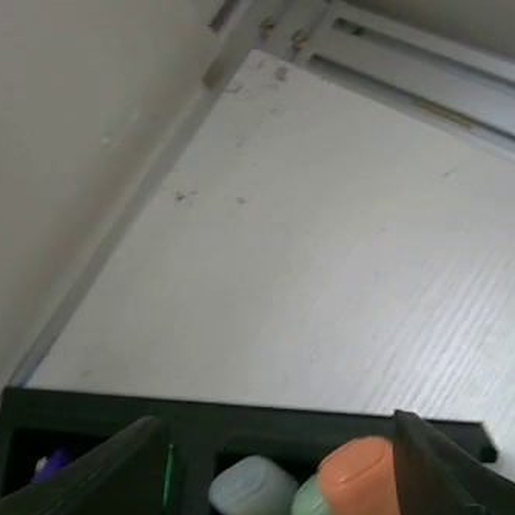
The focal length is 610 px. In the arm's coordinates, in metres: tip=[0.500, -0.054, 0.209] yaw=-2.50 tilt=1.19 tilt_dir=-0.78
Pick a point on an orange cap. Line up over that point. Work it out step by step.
Orange cap: pixel (356, 483)
Going straight down, the gripper lands at: (328, 447)
Error right in the picture ~ 0.010 m
Error up in the picture ~ -0.011 m
Picture right, in the arm's axes = (cos(yaw), sin(yaw)) = (cos(-2.50), sin(-2.50)) = (-0.801, -0.598)
Picture up, in the arm's axes = (-sin(yaw), cos(yaw)) = (0.598, -0.801)
Move = error right * picture right + error up * picture up = 0.010 * (-0.801, -0.598) + (-0.011) * (0.598, -0.801) = (-0.015, 0.003) m
New position = tip + move = (0.500, -0.054) + (-0.015, 0.003) = (0.485, -0.051) m
Distance to move = sqrt((-0.015)**2 + 0.003**2) = 0.015 m
Lined up before the move (within 0.02 m)? 0.015 < 0.02, so yes
